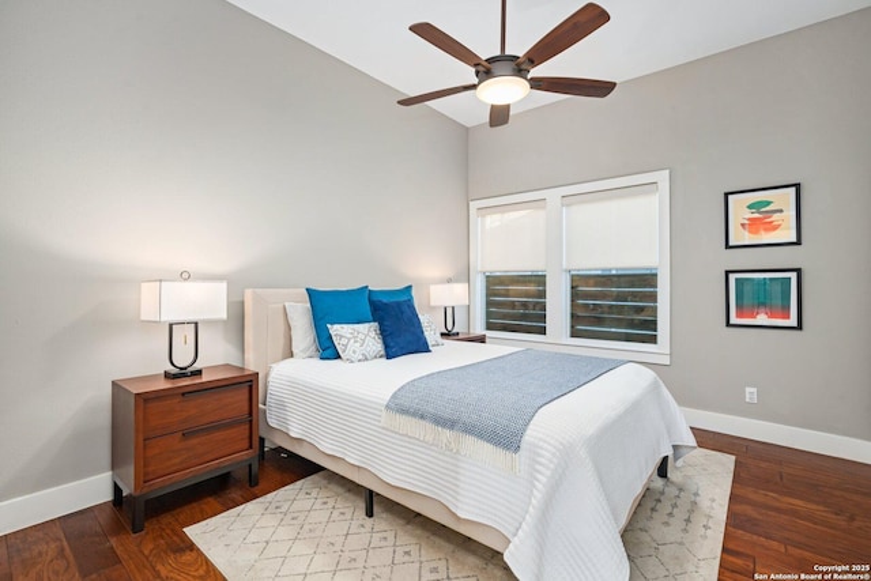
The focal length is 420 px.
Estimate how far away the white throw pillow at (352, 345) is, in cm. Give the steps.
Edge pixels: (333, 341), (382, 342)
Physical span ≈ 33.5 cm
Span in pixels = √((382 - 333)² + (342 - 341)²) = 49 px
Distance = focal length · physical span / span in pixels = 420 · 33.5 / 49 = 287.1 cm
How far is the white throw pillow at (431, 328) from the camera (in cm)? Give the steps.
Edge pixels: (425, 314), (436, 346)
Physical span ≈ 28.4 cm
Span in pixels = √((436 - 425)² + (346 - 314)²) = 34 px
Distance = focal length · physical span / span in pixels = 420 · 28.4 / 34 = 350.8 cm
